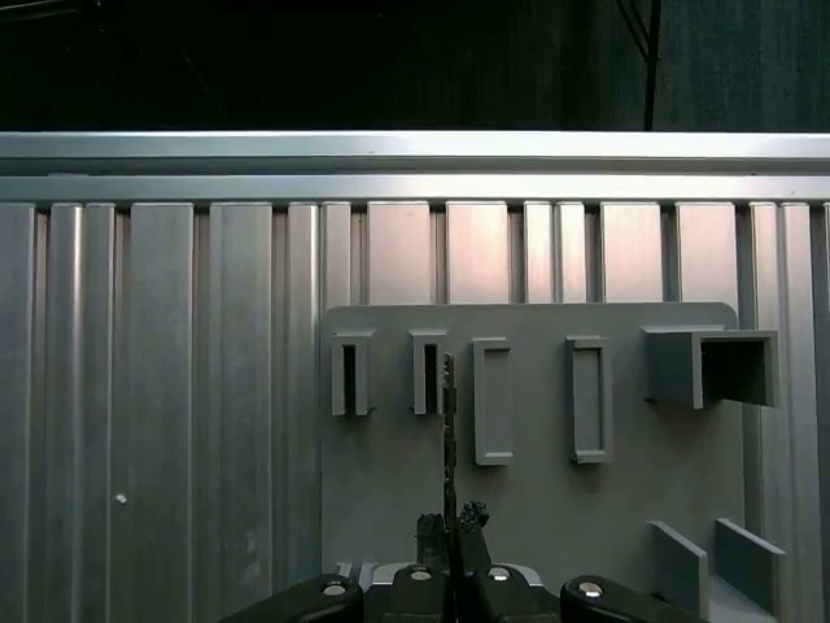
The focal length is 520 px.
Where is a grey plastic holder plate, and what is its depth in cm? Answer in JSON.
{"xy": [568, 518], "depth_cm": 24.9}
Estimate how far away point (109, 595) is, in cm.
24.9
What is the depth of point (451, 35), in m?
1.091
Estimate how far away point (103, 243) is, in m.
0.256
